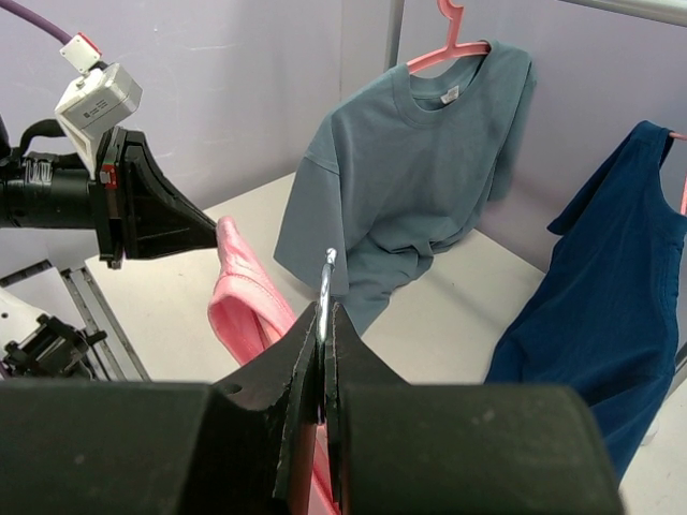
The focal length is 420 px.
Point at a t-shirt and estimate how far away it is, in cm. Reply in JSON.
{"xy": [402, 168], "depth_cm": 67.0}
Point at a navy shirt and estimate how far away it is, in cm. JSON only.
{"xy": [595, 332], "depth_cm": 45.5}
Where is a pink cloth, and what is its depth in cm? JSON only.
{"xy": [249, 313], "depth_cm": 22.4}
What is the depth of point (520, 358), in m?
0.635
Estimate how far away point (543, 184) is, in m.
0.780
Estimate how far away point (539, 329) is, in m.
0.608
